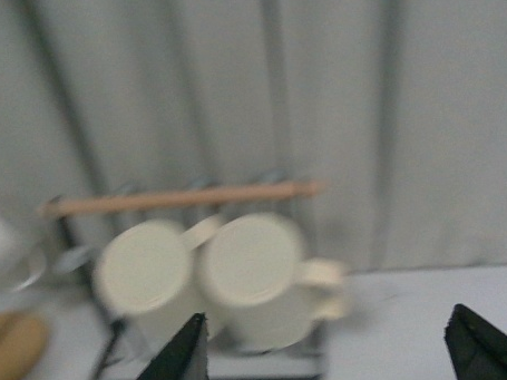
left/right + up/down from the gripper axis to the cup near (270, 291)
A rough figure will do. The gripper should go 1 cm to the left and 12 cm down.
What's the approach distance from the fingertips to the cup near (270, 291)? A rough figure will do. The cup near (270, 291) is 16 cm ahead.
